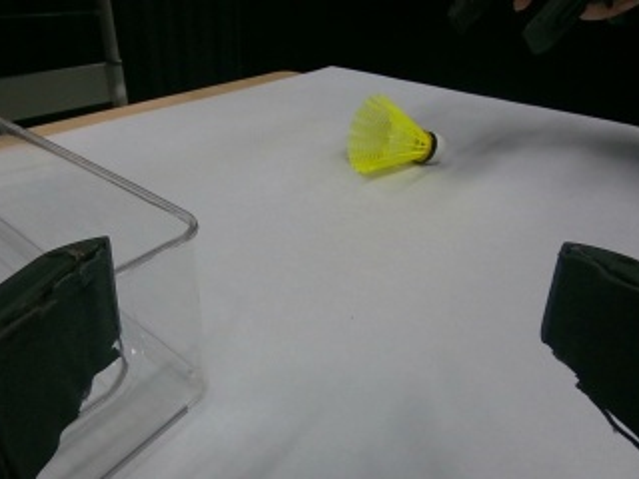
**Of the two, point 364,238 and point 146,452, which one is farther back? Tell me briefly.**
Seen from the camera, of point 364,238 and point 146,452 the further one is point 364,238.

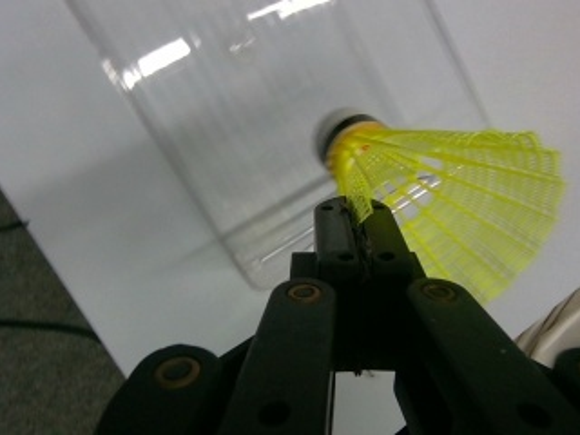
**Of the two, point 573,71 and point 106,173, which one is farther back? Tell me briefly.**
Seen from the camera, of point 573,71 and point 106,173 the further one is point 573,71.

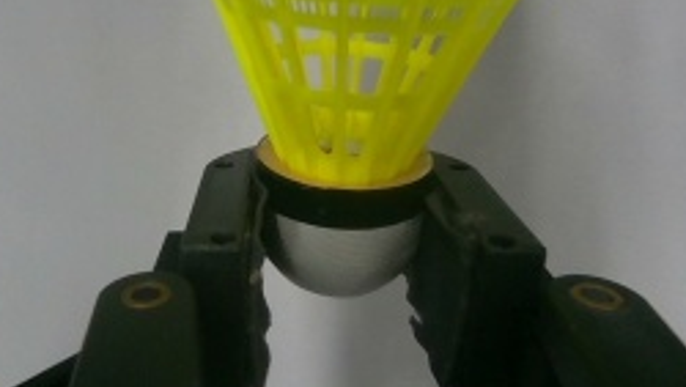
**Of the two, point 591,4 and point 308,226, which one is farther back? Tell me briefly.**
Seen from the camera, of point 591,4 and point 308,226 the further one is point 591,4.

